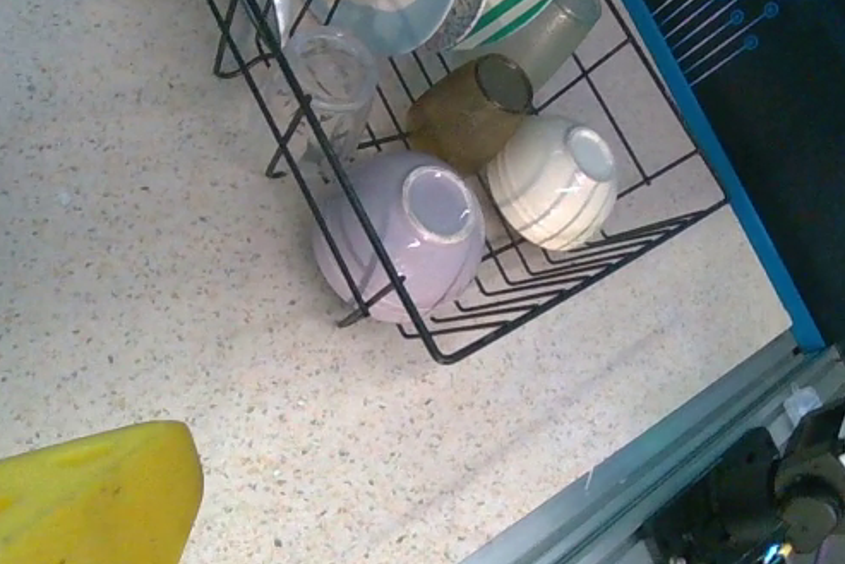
### With pixel columns counted from the left edge, is the white bowl at (551, 179)'s column minus the centre column positive or negative?
positive

### Suppose another picture is butted against this photo's right edge. Is the white bowl at (551, 179) nearer that shared border than the opposite edge?
yes

